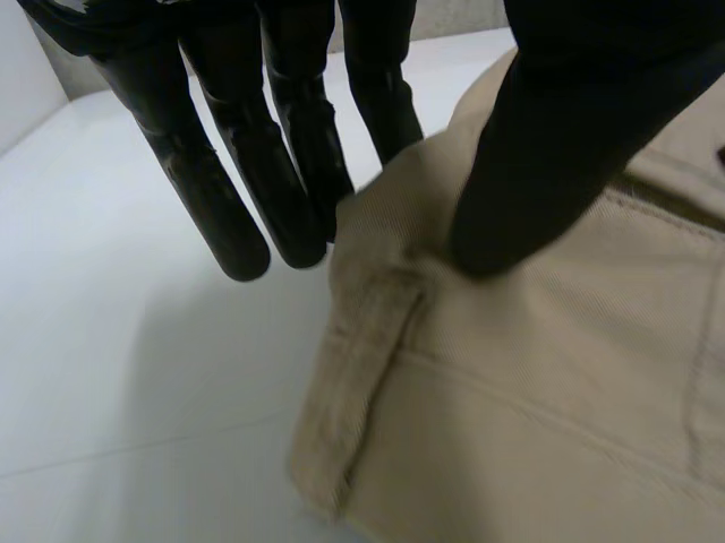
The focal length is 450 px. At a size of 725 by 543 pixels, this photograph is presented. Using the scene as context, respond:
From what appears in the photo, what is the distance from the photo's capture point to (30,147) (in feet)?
1.451

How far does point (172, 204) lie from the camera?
31.5 centimetres

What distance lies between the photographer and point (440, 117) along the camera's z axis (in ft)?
1.249

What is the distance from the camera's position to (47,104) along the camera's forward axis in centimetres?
51.0

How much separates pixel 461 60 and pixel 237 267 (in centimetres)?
45.4

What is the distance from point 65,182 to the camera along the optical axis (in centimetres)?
36.8

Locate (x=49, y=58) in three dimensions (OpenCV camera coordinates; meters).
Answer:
(-0.375, -0.259, 0.525)

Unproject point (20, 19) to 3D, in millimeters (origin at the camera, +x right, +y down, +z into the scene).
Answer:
(-377, -282, 487)

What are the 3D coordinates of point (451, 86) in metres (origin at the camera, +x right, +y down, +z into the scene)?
(0.086, -0.185, 0.432)

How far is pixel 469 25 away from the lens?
1.923 feet

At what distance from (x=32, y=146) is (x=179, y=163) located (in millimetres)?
439

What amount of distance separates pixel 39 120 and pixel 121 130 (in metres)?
0.135

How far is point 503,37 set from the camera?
551 mm

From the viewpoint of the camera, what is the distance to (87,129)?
0.458 m

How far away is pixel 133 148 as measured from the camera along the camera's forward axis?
0.402m
